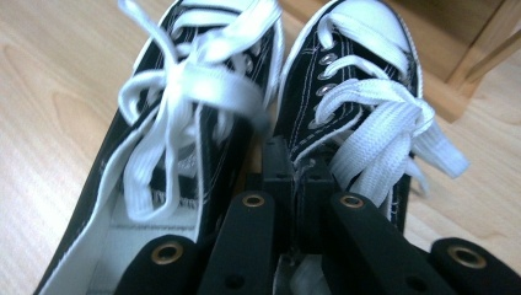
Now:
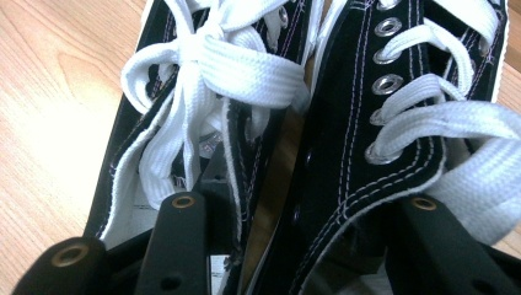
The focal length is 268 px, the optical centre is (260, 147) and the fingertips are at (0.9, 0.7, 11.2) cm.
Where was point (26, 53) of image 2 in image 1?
[23, 92]
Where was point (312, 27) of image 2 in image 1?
[273, 75]
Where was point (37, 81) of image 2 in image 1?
[30, 115]
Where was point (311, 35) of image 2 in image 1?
[272, 80]
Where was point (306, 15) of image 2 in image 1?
[269, 64]
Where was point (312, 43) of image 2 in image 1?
[274, 87]
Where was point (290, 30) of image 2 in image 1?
[256, 73]
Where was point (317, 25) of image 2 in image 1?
[278, 71]
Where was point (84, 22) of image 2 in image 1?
[80, 69]
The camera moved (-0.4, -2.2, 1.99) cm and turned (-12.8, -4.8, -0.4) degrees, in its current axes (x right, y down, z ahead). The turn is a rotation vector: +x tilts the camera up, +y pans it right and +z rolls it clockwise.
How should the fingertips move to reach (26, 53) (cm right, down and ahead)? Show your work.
Same point in image 1: (23, 92)
Lens distortion: small
With the camera's turn undone = (23, 92) rotated by (12.8, 4.8, 0.4) degrees = (46, 30)
Disparity in y = 30 - 53 = -23 px
Pixels from centre = 30 - 147 = -117 px
Depth = (focal length * move down - pixels from centre * move ahead) / disparity = (268 * (-2.2) - (-117) * 1.99) / (-23) = (-589.6 - (-232.83)) / (-23) = -356.77 / (-23) = 15.5 cm
Right of the camera = (x - centre x) * depth / focal length = (26 - 260) * 15.5 / 268 = -13.5 cm
Down from the camera = (y - centre y) * depth / focal length = (53 - 147) * 15.5 / 268 = -5.4 cm
Offset = (right, down, depth) - fingertips = (-13.5, -5.4, 15.5) - (0.9, 0.7, 11.2) = (-14.4, -6.1, 4.3) cm
If I closed now, would that point be between the fingertips? no
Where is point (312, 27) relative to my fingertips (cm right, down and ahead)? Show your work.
Same point in image 1: (273, 75)
Lens distortion: small
With the camera's turn undone = (273, 75) rotated by (12.8, 4.8, 0.4) degrees = (299, 5)
Disparity in y = 5 - 27 = -22 px
Pixels from centre = 5 - 147 = -142 px
Depth = (focal length * move down - pixels from centre * move ahead) / disparity = (268 * (-2.2) - (-142) * 1.99) / (-22) = (-589.6 - (-282.58)) / (-22) = -307.02 / (-22) = 14.0 cm
Right of the camera = (x - centre x) * depth / focal length = (312 - 260) * 14.0 / 268 = 2.7 cm
Down from the camera = (y - centre y) * depth / focal length = (27 - 147) * 14.0 / 268 = -6.3 cm
Offset = (right, down, depth) - fingertips = (2.7, -6.3, 14.0) - (0.9, 0.7, 11.2) = (1.8, -7.0, 2.8) cm
If I closed now, would that point be between the fingertips? no
